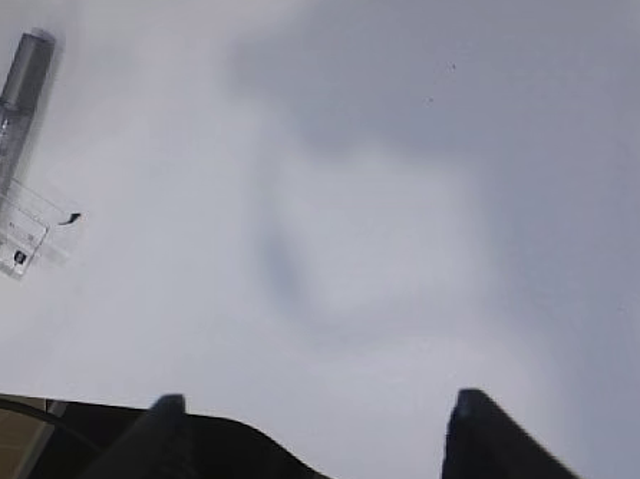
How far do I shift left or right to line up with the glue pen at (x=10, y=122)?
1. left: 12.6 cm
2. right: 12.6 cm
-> 1
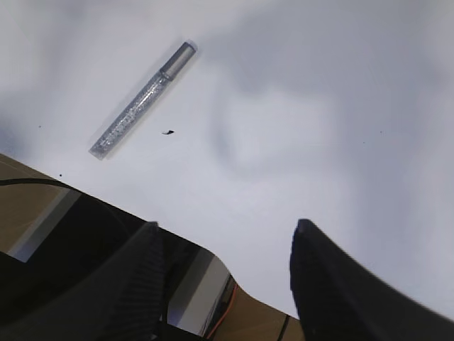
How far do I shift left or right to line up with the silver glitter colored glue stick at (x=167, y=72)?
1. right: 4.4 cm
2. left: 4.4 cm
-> 2
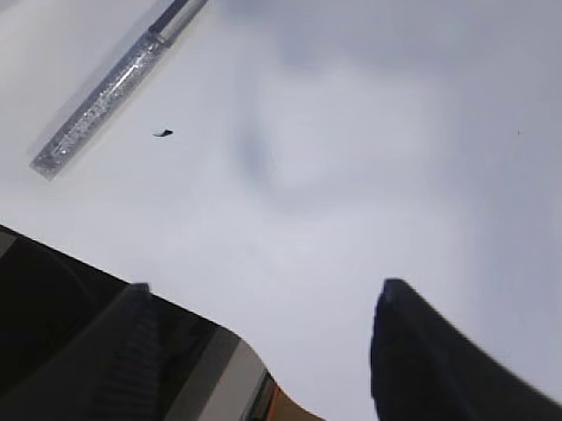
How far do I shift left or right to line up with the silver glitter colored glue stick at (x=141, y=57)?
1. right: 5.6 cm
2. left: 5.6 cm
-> 2
